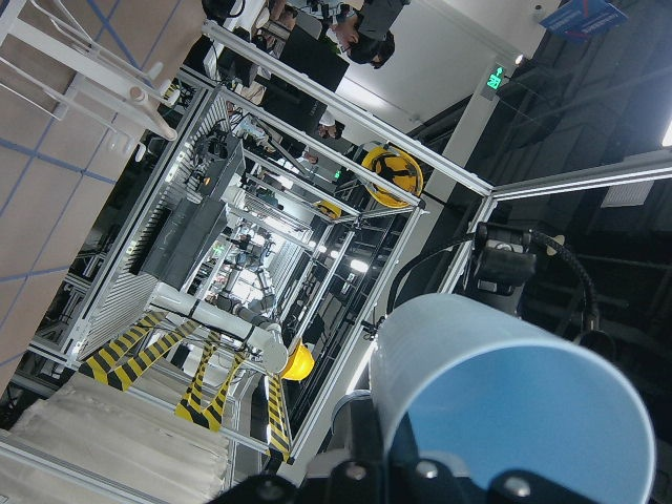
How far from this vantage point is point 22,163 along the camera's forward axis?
29.64 inches

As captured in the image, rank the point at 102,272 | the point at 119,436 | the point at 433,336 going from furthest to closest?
the point at 119,436 → the point at 102,272 → the point at 433,336

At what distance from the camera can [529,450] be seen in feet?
0.62

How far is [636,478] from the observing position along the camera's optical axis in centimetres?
14.6

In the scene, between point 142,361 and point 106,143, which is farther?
point 142,361

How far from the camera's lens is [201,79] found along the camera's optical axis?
1.77 metres

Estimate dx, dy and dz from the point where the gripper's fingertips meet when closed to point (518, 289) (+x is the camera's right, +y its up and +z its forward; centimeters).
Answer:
(7.7, 4.0, 8.3)

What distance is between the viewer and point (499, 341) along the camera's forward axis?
0.440ft

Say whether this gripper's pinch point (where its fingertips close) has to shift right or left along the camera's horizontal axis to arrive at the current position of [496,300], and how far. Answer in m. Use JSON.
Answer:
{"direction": "right", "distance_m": 0.067}

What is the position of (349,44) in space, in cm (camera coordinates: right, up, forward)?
(5.1, 103.4, 240.4)

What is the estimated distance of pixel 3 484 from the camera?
1.84 m

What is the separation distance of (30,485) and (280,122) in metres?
1.71

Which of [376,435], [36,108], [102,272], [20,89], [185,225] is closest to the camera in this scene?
[376,435]

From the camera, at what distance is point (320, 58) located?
2.21 meters

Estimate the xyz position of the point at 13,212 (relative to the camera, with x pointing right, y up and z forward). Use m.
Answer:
(-0.539, 0.068, 0.803)

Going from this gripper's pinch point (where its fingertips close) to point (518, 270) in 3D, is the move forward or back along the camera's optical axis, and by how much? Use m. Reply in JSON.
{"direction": "forward", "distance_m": 0.078}

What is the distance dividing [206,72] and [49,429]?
1.90 meters

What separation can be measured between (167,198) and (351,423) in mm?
1932

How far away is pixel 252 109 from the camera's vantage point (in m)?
1.84

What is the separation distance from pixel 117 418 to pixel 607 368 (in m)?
3.04

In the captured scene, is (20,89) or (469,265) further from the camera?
(20,89)

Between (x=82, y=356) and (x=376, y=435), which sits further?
(x=82, y=356)

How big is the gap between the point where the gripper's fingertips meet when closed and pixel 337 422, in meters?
0.04

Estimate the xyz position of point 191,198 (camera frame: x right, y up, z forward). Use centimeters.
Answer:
(-65.6, 24.5, 216.9)

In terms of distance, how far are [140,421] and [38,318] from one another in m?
1.86

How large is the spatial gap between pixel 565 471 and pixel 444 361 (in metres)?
0.08

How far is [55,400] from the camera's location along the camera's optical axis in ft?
8.53
